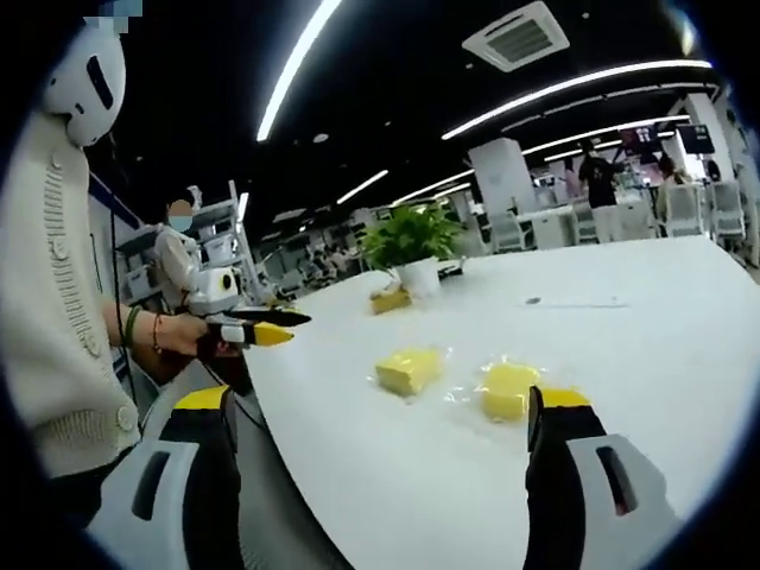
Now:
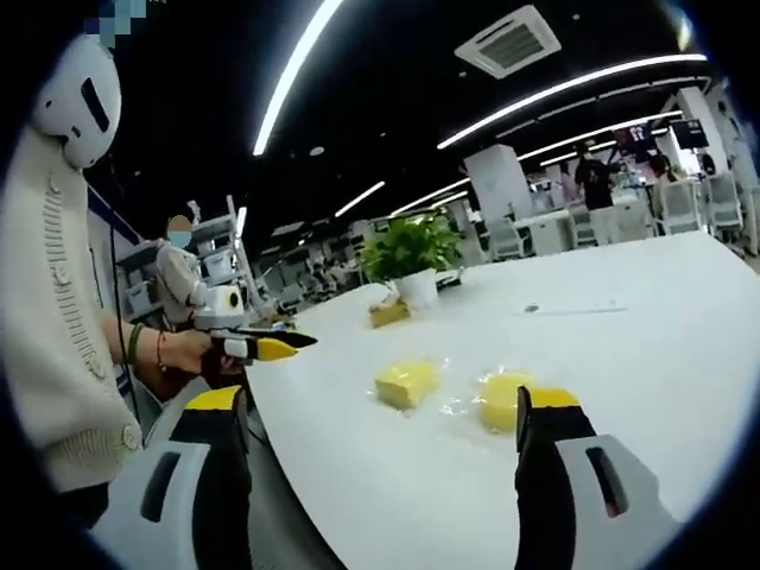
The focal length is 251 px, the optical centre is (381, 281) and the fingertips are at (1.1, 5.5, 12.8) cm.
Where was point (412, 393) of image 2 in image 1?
[414, 380]
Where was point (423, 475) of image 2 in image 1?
[425, 464]
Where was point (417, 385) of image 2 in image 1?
[419, 372]
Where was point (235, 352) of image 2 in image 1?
[232, 338]
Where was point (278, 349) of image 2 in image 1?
[275, 335]
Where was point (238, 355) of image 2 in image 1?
[234, 341]
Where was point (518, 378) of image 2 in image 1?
[522, 370]
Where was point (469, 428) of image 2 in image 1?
[471, 416]
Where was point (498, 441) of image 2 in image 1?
[501, 431]
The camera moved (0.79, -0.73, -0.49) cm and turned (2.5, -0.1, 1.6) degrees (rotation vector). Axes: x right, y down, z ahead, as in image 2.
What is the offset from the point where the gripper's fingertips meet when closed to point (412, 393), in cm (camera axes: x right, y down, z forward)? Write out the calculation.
Same point in image 1: (414, 380)
Lens distortion: small
Corrected for the turn = (414, 380) rotated by (-2.5, 0.1, -1.6) degrees = (418, 392)
Shift in x = 418 − 412 = 6 px, too small to triangulate
Estimated depth ≈ 35.8 cm
Right of the camera ≈ 4.7 cm
Down from the camera ≈ 17.4 cm
From the fingertips = (right, down, depth) − fingertips = (4.7, 17.4, 35.8) − (1.1, 5.5, 12.8) = (3.6, 11.9, 23.0) cm
Between the fingers? no
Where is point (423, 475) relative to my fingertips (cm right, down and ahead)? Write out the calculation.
Same point in image 1: (425, 464)
Lens distortion: too large to triangulate
Estimated depth ≈ 21.4 cm
Right of the camera ≈ 4.6 cm
Down from the camera ≈ 21.6 cm
From the fingertips = (right, down, depth) − fingertips = (4.6, 21.6, 21.4) − (1.1, 5.5, 12.8) = (3.5, 16.1, 8.6) cm
Between the fingers? no
